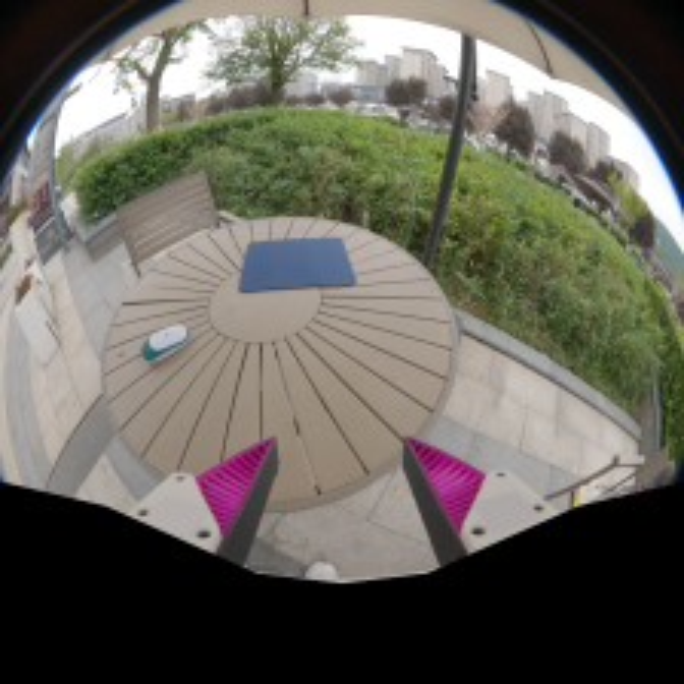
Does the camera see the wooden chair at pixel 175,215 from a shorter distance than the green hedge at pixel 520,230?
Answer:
Yes
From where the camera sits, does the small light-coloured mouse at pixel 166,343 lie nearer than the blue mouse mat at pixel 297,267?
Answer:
Yes
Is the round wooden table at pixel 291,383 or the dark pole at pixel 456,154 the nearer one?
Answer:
round wooden table
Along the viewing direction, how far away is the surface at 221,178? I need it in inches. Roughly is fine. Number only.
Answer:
81
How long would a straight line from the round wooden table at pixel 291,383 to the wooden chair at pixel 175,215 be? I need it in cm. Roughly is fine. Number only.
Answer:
104
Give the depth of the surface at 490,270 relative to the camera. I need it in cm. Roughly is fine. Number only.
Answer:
156
